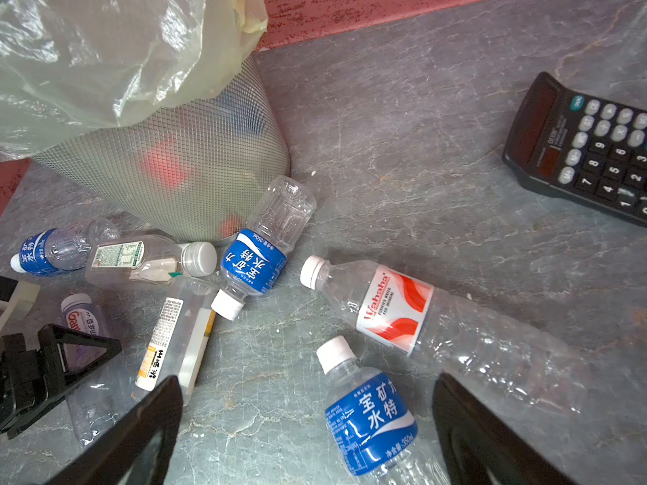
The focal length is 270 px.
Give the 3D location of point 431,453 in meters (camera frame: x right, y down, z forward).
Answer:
(0.092, 0.169, 0.246)

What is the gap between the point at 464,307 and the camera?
0.754ft

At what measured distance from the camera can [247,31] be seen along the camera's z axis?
0.196 metres

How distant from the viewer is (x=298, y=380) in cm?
28.8

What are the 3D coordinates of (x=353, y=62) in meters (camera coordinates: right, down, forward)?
(0.048, -0.276, 0.445)

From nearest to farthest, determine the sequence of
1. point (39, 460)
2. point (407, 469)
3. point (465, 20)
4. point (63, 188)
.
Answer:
point (407, 469) → point (39, 460) → point (465, 20) → point (63, 188)

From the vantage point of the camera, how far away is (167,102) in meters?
0.154

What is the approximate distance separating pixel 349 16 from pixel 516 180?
15.46 inches

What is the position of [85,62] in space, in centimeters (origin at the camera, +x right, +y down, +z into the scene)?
(-12.0, -8.5, 12.6)

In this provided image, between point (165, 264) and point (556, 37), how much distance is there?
0.575 m

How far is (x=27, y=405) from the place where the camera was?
218mm

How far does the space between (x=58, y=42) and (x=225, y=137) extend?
0.140m

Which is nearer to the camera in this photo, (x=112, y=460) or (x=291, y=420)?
(x=112, y=460)

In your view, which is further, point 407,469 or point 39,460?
point 39,460

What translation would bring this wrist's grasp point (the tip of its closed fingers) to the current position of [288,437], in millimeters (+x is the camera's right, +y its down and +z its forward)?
(-28, 131, 175)

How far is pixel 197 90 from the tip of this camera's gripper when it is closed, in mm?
168

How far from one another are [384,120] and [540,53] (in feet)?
0.692

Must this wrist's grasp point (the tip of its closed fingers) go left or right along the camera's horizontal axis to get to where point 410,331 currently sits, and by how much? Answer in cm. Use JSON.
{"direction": "right", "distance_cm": 7.7}

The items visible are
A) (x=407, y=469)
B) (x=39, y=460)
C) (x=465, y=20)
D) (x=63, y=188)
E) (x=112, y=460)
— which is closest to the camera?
(x=112, y=460)

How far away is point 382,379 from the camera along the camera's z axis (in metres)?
0.228

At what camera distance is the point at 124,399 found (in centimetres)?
31.7

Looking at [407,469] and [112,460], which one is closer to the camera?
[112,460]

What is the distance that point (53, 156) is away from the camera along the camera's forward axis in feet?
0.608

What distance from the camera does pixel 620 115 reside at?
0.977 ft

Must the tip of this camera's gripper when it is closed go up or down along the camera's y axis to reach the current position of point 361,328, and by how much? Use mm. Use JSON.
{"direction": "down", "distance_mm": 23}

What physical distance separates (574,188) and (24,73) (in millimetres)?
422

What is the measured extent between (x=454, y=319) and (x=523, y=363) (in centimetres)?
5.0
